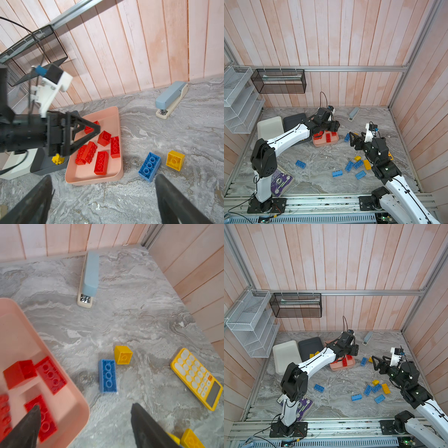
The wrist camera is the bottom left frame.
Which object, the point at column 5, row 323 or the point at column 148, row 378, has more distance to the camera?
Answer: the point at column 148, row 378
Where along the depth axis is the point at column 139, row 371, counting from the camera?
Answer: 33.3 cm
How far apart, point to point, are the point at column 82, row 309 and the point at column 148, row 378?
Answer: 23.4 cm
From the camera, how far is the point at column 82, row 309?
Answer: 32.1 cm
